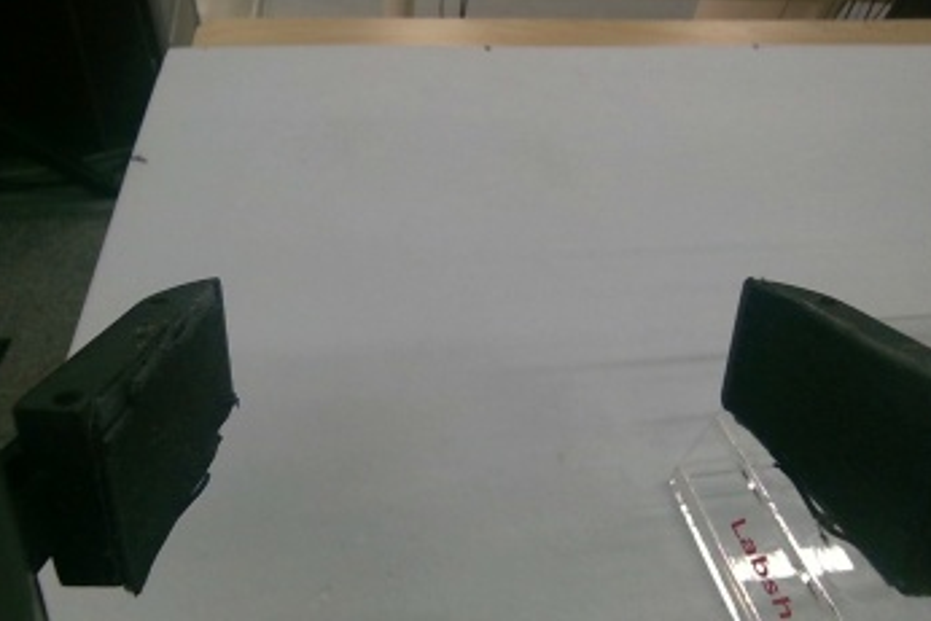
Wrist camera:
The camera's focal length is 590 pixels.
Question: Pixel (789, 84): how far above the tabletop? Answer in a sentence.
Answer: Pixel (789, 84) is 0.0 centimeters above the tabletop.

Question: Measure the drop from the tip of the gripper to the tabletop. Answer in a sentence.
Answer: To bring its tips level with the tabletop, the hand must descend 8.0 centimeters.

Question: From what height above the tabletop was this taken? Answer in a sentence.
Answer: The camera is 16.1 centimeters above the tabletop.

